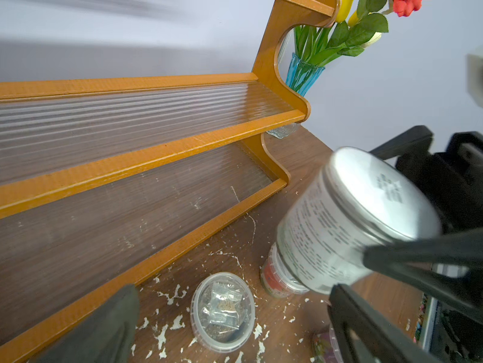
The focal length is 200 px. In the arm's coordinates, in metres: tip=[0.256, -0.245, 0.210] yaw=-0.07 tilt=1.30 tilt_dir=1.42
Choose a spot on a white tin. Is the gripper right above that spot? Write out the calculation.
White tin: at (347, 220)
Where the gripper would land: (181, 361)
Error right in the picture: about 0.075 m
Error up in the picture: about 0.044 m
Picture right, in the arm's axes = (cos(yaw), sin(yaw)) = (cos(-0.07), sin(-0.07)) = (0.998, -0.070)
Picture up, in the arm's axes = (-sin(yaw), cos(yaw)) = (0.070, 0.998)
Move = error right * picture right + error up * picture up = 0.075 * (0.998, -0.070) + 0.044 * (0.070, 0.998) = (0.078, 0.039) m
New position = tip + move = (0.256, -0.245) + (0.078, 0.039) = (0.334, -0.206) m
Length of the move = sqrt(0.078^2 + 0.039^2) = 0.087 m
Lined up (within 0.02 m)? 0.087 >= 0.02, so no
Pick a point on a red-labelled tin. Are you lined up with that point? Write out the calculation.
Red-labelled tin: at (276, 277)
Where the gripper would land: (181, 361)
Error right in the picture: about 0.103 m
Error up in the picture: about 0.075 m
Picture right, in the arm's axes = (cos(yaw), sin(yaw)) = (cos(-0.07), sin(-0.07)) = (0.998, -0.070)
Picture up, in the arm's axes = (-sin(yaw), cos(yaw)) = (0.070, 0.998)
Move = error right * picture right + error up * picture up = 0.103 * (0.998, -0.070) + 0.075 * (0.070, 0.998) = (0.108, 0.068) m
New position = tip + move = (0.256, -0.245) + (0.108, 0.068) = (0.364, -0.177) m
Length of the move = sqrt(0.108^2 + 0.068^2) = 0.128 m
Lined up (within 0.02 m)? 0.128 >= 0.02, so no
